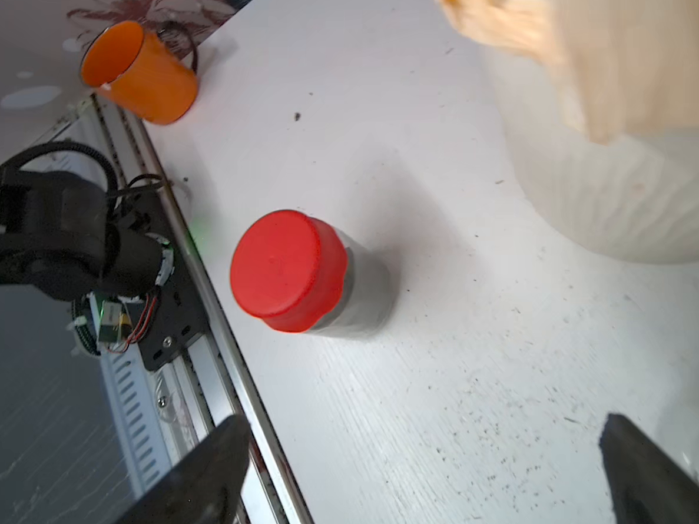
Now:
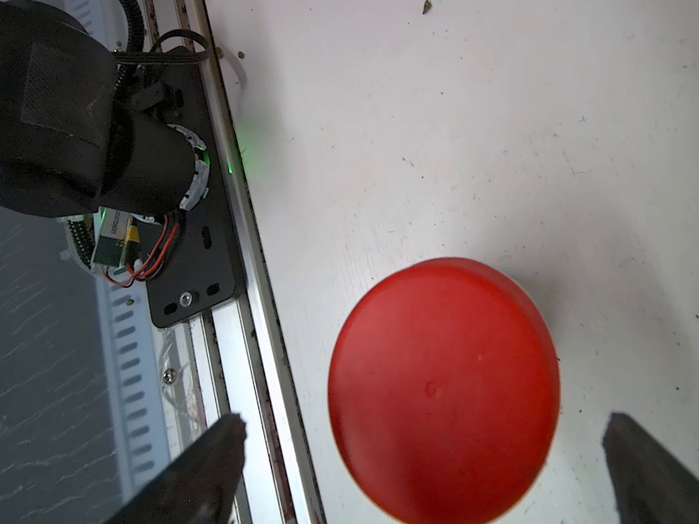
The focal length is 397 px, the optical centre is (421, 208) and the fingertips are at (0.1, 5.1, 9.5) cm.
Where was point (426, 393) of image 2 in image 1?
[271, 262]
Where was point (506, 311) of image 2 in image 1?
[305, 221]
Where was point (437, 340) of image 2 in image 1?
[272, 240]
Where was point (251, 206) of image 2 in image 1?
[206, 272]
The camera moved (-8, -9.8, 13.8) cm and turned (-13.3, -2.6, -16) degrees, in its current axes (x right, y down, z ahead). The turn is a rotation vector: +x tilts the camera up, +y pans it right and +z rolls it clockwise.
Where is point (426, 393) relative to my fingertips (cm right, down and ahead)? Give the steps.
In image 1: (271, 262)
Lens distortion: small
Without the rotation = (271, 262) rotated by (13.3, 2.6, 16) degrees = (294, 130)
Parallax in y = 130 - 393 = -263 px
Pixels from centre = 130 - 208 = -78 px
Depth = (focal length * move down - pixels from centre * move ahead) / parallax = (397 * (-9.8) - (-78) * 13.8) / (-263) = (-3890.6 - (-1076.4)) / (-263) = -2814.2 / (-263) = 10.7 cm
Right of the camera ≈ 0.1 cm
Down from the camera ≈ 4.7 cm
From the fingertips = (right, down, depth) - fingertips = (0.1, 4.7, 10.7) - (0.1, 5.1, 9.5) = (0.0, -0.4, 1.2) cm
Between the fingers? maybe
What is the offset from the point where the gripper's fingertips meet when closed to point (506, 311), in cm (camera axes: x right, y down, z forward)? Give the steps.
In image 1: (305, 221)
Lens distortion: small
Without the rotation = (305, 221) rotated by (13.3, 2.6, 16) degrees = (335, 98)
Parallax in y = 98 - 311 = -213 px
Pixels from centre = 98 - 208 = -110 px
Depth = (focal length * move down - pixels from centre * move ahead) / parallax = (397 * (-9.8) - (-110) * 13.8) / (-213) = (-3890.6 - (-1518)) / (-213) = -2372.6 / (-213) = 11.1 cm
Right of the camera ≈ 2.4 cm
Down from the camera ≈ 2.7 cm
From the fingertips = (right, down, depth) - fingertips = (2.4, 2.7, 11.1) - (0.1, 5.1, 9.5) = (2.3, -2.4, 1.6) cm
Between the fingers? no
